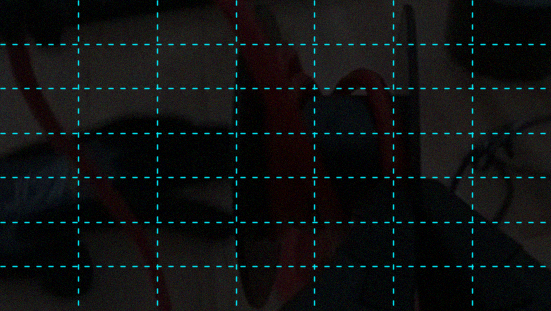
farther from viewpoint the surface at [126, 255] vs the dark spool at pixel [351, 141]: surface at [126, 255]
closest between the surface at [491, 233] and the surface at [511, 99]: surface at [491, 233]
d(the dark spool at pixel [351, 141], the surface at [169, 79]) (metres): 0.374
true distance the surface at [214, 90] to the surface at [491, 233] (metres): 0.383
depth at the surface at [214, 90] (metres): 0.447
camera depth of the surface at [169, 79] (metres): 0.464
